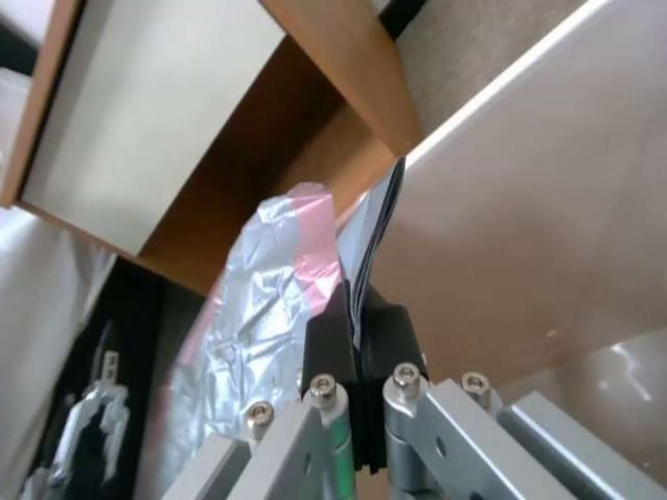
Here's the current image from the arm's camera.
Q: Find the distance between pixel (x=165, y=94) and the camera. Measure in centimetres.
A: 36.8 cm.
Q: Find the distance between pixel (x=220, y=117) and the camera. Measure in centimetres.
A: 39.5 cm.
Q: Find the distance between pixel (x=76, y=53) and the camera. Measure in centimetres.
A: 32.4 cm.
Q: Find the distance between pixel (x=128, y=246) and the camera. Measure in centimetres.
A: 51.5 cm.
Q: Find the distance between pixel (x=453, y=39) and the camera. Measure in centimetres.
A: 56.9 cm.
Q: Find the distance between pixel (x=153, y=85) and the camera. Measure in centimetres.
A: 35.9 cm.
